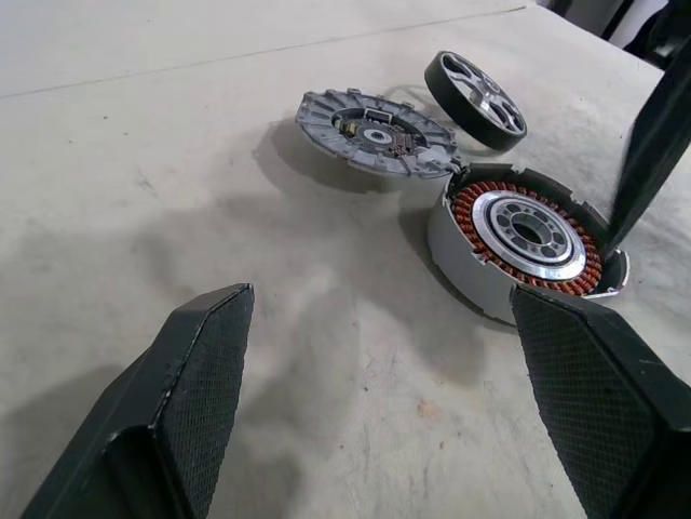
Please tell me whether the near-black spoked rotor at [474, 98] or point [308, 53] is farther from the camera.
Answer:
Point [308, 53]
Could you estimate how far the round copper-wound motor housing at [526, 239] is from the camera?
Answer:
16.0 cm
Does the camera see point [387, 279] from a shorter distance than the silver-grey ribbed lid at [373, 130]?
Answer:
Yes
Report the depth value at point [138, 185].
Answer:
15.2 cm
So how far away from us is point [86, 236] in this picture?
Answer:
13.1 cm
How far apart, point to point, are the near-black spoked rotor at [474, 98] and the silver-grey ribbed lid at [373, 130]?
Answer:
6.9 cm
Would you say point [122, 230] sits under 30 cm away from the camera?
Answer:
Yes
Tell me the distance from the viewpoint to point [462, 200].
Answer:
16.5 cm
